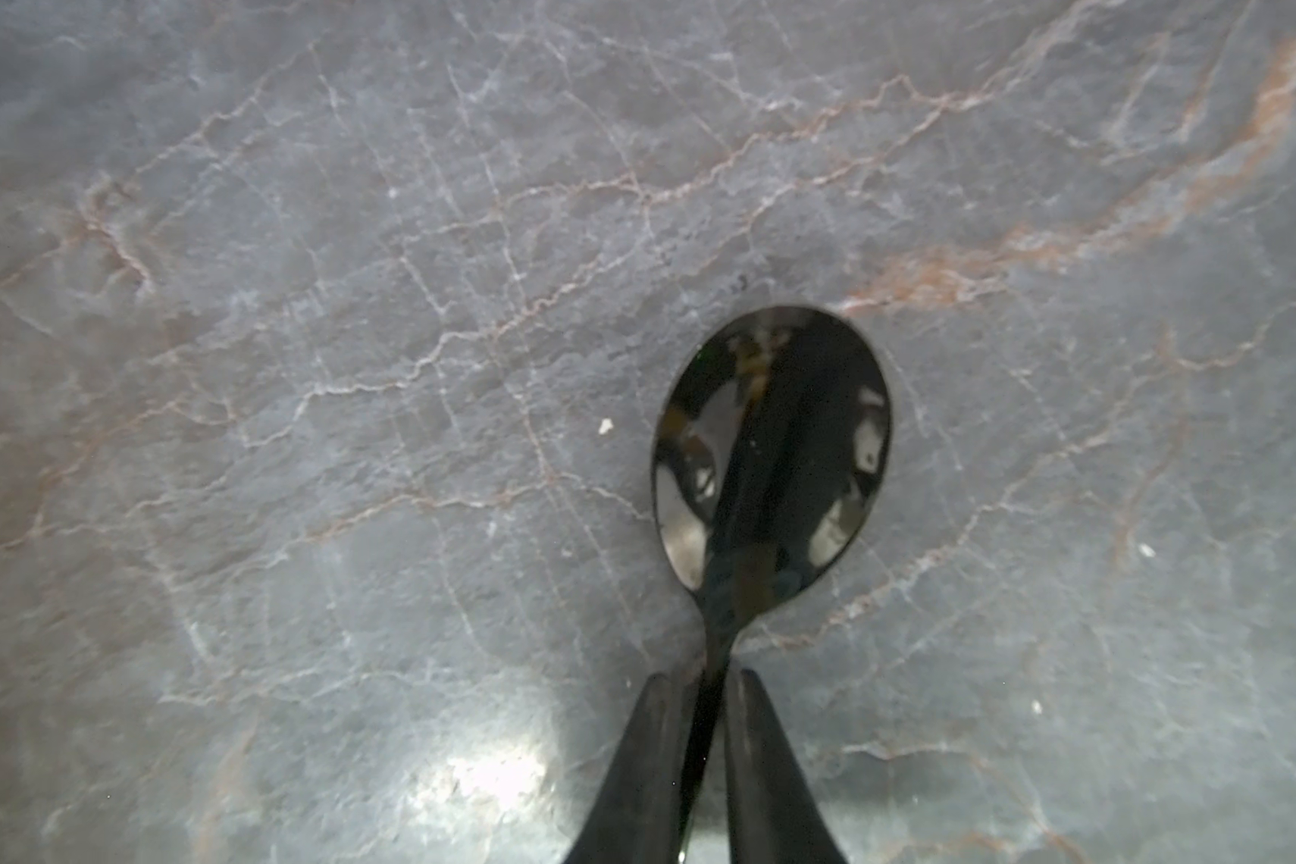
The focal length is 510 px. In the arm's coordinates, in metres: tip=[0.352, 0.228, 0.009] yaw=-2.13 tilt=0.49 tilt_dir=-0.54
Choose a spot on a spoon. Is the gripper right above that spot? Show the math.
Spoon: at (730, 493)
Where the gripper would land: (707, 694)
Error right in the picture ≈ 0.003 m
Error up in the picture ≈ 0.036 m
Picture right, in the arm's axes = (cos(yaw), sin(yaw)) = (cos(-2.13), sin(-2.13)) = (-0.531, -0.848)
Picture up, in the arm's axes = (-sin(yaw), cos(yaw)) = (0.848, -0.531)
Move = error right · picture right + error up · picture up = 0.003 · (-0.531, -0.848) + 0.036 · (0.848, -0.531) = (0.029, -0.022) m
Goal = tip + move = (0.352, 0.228) + (0.029, -0.022) = (0.381, 0.206) m
Distance to move = √(0.029² + (-0.022)²) = 0.036 m
Lined up (within 0.02 m)? 0.036 ≥ 0.02, so no
